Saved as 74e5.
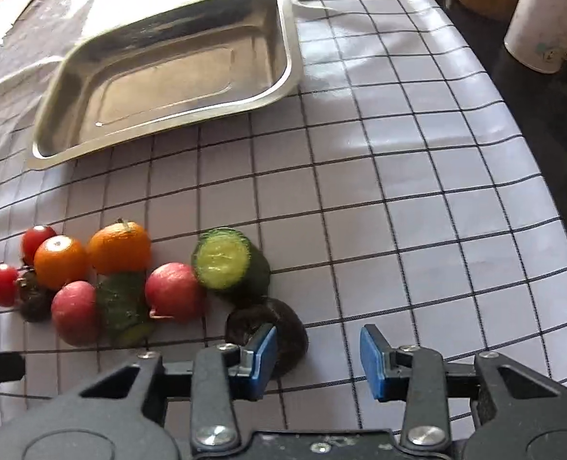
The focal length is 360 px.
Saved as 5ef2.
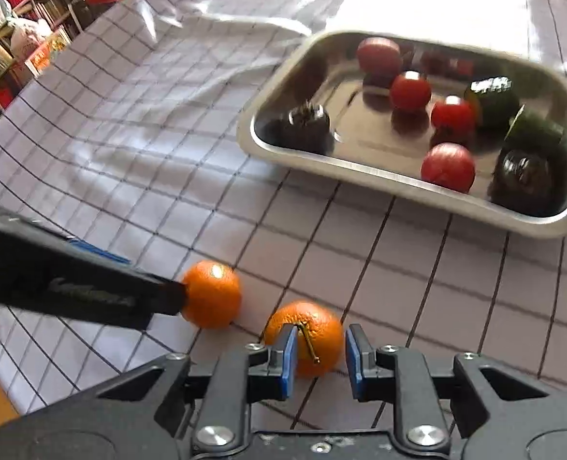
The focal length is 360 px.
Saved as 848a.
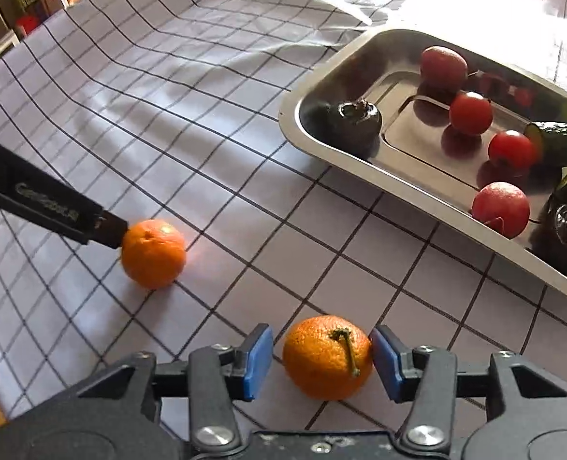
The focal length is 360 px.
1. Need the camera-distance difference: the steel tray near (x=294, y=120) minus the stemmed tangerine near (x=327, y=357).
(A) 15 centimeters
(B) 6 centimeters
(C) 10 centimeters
C
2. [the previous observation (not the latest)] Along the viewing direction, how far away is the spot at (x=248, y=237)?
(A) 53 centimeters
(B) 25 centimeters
B
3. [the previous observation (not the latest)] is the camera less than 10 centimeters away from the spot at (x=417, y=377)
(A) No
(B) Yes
B
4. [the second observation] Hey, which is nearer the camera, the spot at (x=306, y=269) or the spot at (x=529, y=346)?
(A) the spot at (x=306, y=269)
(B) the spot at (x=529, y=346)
B
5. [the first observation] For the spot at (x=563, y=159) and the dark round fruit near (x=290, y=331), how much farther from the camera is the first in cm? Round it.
4 centimeters
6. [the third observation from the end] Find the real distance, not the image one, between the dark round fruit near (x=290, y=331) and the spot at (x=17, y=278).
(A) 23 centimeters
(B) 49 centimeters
A
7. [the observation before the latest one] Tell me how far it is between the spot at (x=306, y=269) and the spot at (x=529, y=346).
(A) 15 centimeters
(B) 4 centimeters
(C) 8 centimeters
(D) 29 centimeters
A
